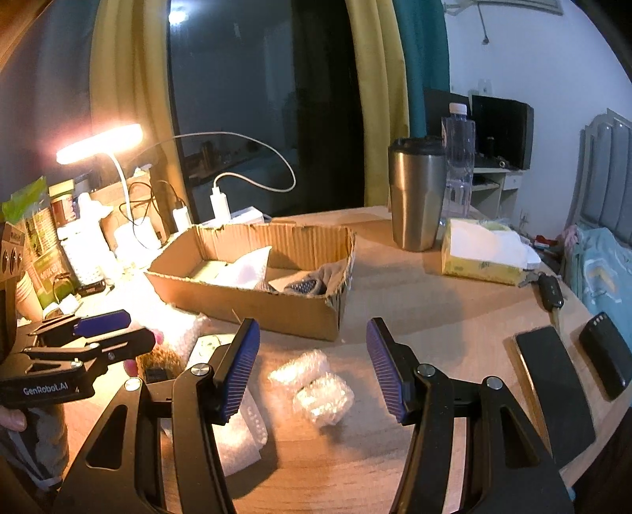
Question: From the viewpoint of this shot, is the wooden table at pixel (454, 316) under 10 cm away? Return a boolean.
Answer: false

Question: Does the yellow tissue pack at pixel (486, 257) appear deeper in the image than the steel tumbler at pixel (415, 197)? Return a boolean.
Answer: false

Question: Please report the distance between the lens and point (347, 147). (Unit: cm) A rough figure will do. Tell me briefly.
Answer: Maybe 92 cm.

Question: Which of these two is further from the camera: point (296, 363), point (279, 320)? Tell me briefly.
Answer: Point (279, 320) is the farther one.

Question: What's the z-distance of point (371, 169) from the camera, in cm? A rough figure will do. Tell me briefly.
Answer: About 85 cm.

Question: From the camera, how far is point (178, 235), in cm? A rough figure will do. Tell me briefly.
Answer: It's 33 cm away.

